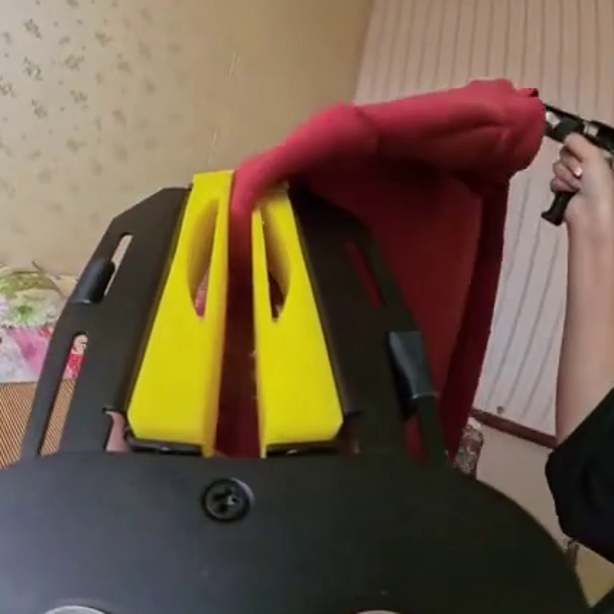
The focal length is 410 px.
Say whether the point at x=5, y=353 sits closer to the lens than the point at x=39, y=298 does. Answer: yes
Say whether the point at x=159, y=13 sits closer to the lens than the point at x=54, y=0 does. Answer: no
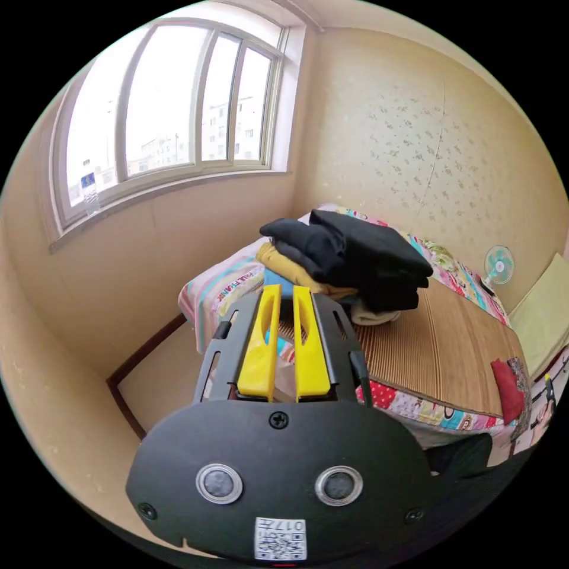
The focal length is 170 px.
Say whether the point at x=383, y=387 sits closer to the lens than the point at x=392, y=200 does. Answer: yes
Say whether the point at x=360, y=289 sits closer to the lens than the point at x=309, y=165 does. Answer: yes
